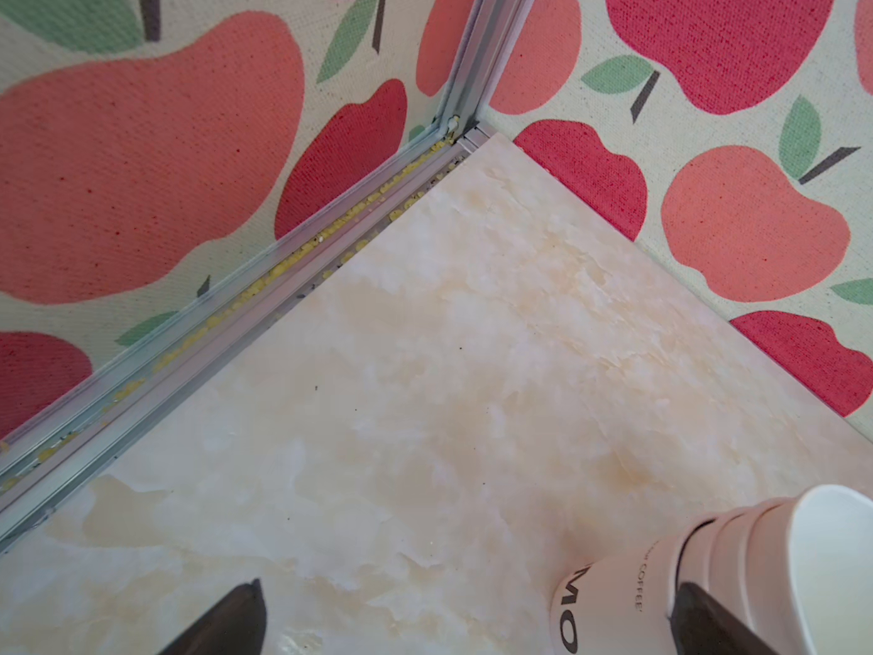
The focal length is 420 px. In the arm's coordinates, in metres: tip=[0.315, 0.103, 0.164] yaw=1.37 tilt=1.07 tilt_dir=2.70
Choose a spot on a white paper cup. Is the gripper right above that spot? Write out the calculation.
White paper cup: at (611, 603)
Where the gripper would land: (350, 621)
Gap right in the image ~ 0.111 m
Gap up in the image ~ 0.005 m
Image right, in the arm's axes = (cos(yaw), sin(yaw)) = (cos(1.37), sin(1.37)) = (0.199, 0.980)
Image up, in the arm's axes = (-sin(yaw), cos(yaw)) = (-0.980, 0.199)
Move = gap right * image right + gap up * image up = 0.111 * (0.199, 0.980) + 0.005 * (-0.980, 0.199) = (0.017, 0.110) m
Target = tip + move = (0.315, 0.103) + (0.017, 0.110) = (0.332, 0.213) m
Distance to move = sqrt(0.017**2 + 0.110**2) = 0.111 m
Lined up (within 0.02 m)? 0.111 >= 0.02, so no
